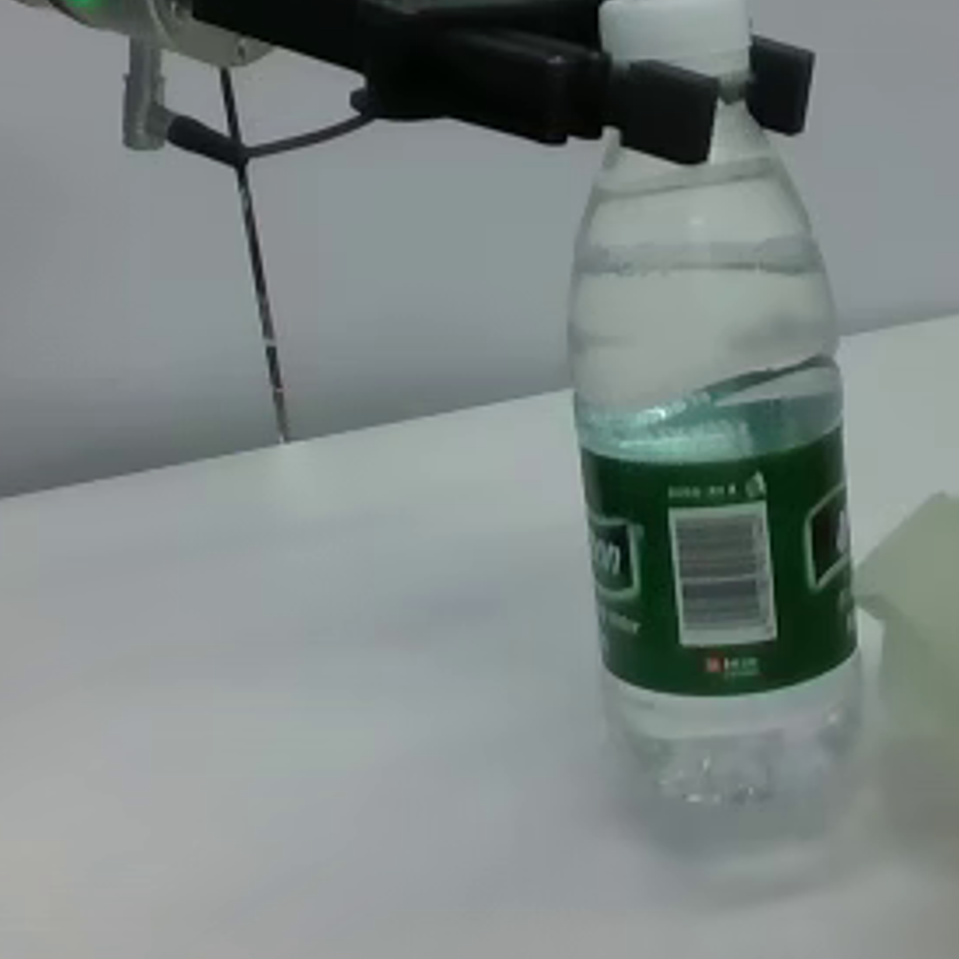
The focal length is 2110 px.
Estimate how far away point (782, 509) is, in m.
0.46
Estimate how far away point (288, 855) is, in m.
0.53
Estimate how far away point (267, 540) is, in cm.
76.1
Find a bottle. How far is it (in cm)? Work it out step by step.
Pixel: (705, 327)
Edges: (580, 427), (842, 408)
Size in pixels = √((842 − 580)² + (427 − 408)²) = 263 px
Actual size ≈ 5.9 cm
Distance = focal length × actual size / size in pixels = 2110 × 5.9 / 263 = 47.3 cm
